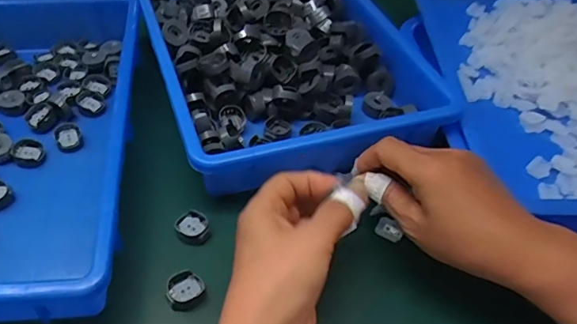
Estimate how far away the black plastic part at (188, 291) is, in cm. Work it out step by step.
Endpoints: (185, 270), (185, 311)
Physical size ≈ 3.1 cm
Size in the image = 311 − 270 = 41 px
Focal length ≈ 500 px
Distance = focal length × physical size ÷ size in the image = 500 × 3.1 ÷ 41 = 37.8 cm
